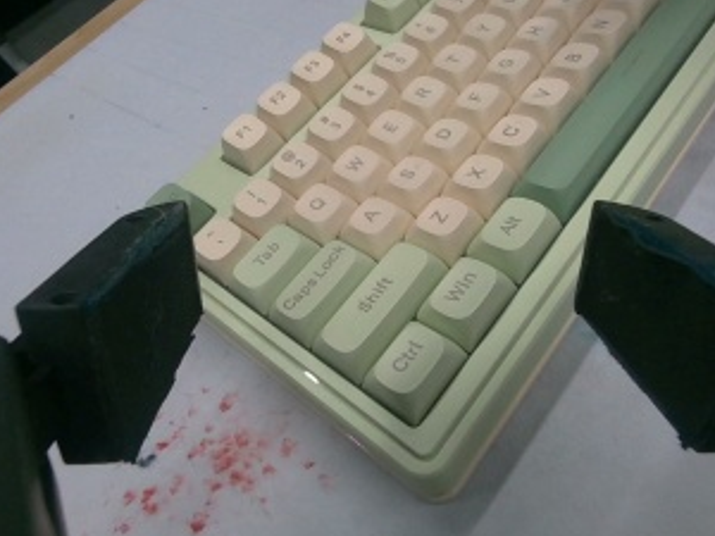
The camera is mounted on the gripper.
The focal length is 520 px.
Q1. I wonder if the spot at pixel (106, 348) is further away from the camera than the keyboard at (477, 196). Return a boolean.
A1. False

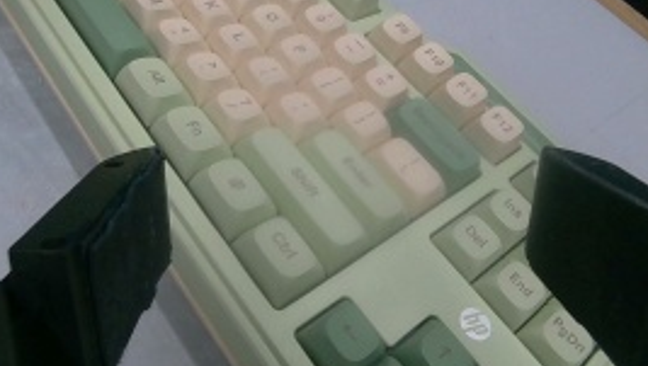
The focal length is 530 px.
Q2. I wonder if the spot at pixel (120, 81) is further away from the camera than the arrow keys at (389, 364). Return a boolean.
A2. True

